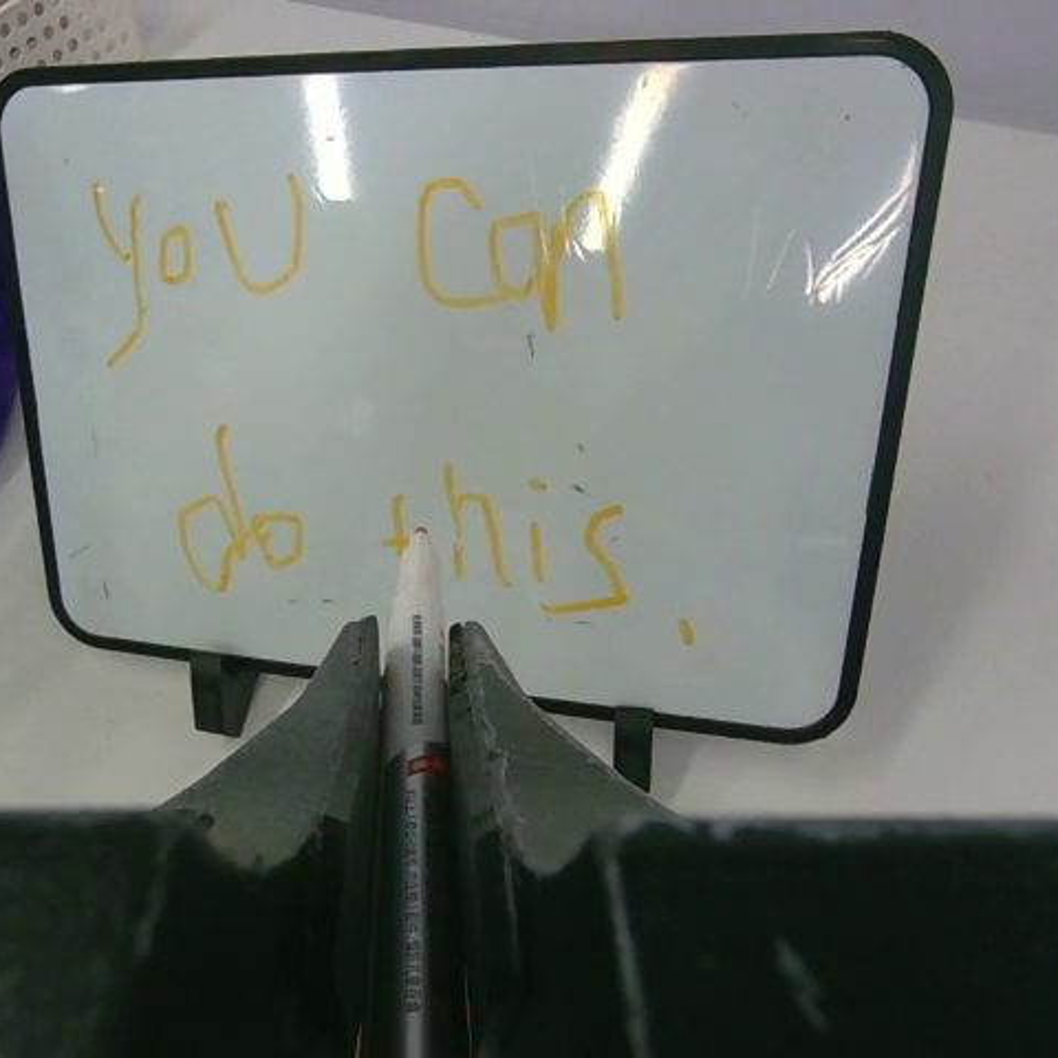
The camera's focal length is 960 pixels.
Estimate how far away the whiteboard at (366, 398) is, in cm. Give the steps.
Physical size: about 29.7 cm
Edges: (27, 407), (904, 386)
Apparent size = sqrt((904 - 27)^2 + (407 - 386)^2) = 877 px
Distance from the camera = focal length * physical size / apparent size = 960 * 29.7 / 877 = 32.5 cm
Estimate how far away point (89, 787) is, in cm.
36.6
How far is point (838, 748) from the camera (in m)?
0.34
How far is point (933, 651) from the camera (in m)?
0.36
